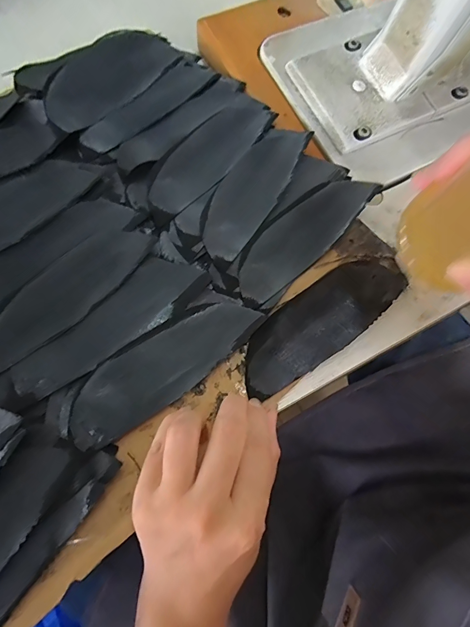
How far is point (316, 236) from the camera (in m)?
0.277
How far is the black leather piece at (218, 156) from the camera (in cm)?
29.6
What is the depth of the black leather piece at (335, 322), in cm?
25.6
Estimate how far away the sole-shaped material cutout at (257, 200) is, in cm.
28.8
